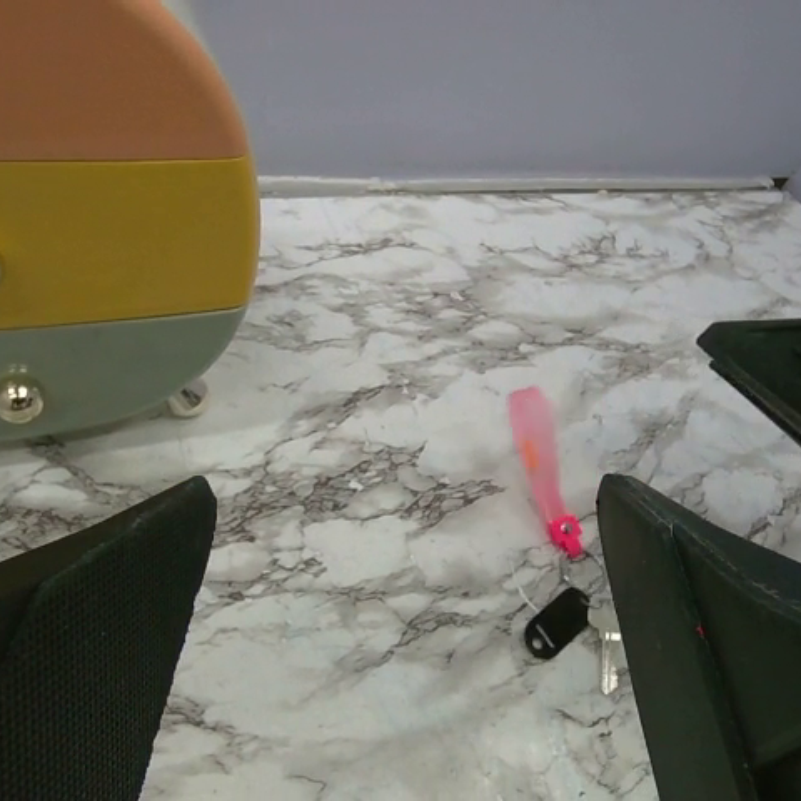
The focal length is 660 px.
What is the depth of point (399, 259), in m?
0.545
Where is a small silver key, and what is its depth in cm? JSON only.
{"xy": [601, 616], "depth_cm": 36.4}
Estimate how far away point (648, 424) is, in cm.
47.5
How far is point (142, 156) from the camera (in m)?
0.257
